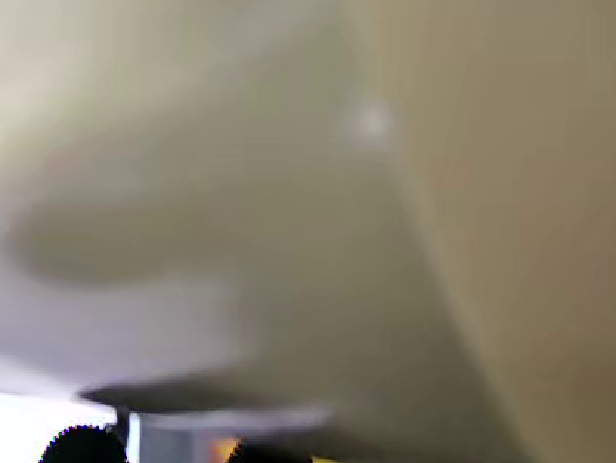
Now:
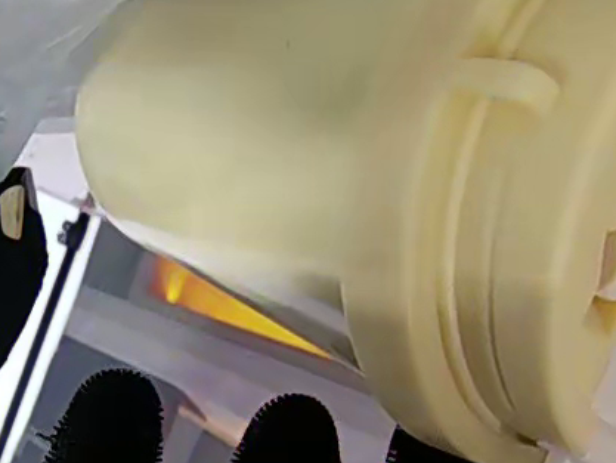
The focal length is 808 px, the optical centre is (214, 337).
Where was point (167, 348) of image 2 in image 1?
out of view
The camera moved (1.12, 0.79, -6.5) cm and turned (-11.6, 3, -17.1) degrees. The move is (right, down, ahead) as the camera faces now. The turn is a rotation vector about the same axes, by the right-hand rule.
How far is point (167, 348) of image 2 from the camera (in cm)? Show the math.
In image 1: out of view, so can't triangulate
Depth ≈ 96.4 cm
